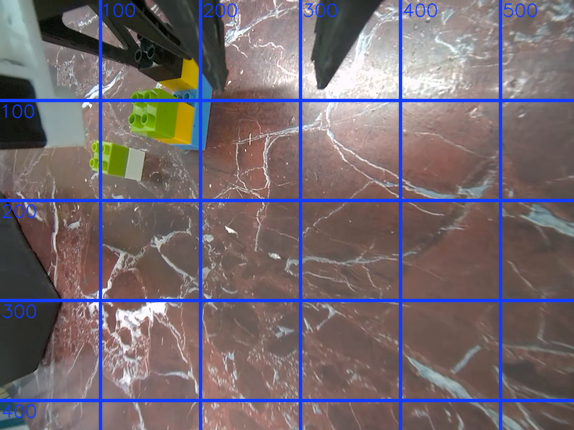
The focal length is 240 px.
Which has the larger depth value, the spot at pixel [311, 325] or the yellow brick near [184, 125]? the yellow brick near [184, 125]
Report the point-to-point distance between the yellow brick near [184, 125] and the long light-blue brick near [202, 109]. 2.6 cm
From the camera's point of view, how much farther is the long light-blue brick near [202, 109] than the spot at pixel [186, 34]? 16.3 cm
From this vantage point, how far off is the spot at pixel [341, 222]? 17.9 cm
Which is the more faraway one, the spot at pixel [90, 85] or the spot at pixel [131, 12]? the spot at pixel [90, 85]
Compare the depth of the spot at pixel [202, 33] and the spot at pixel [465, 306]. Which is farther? the spot at pixel [465, 306]
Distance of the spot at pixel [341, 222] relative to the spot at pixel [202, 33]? 14.0 cm
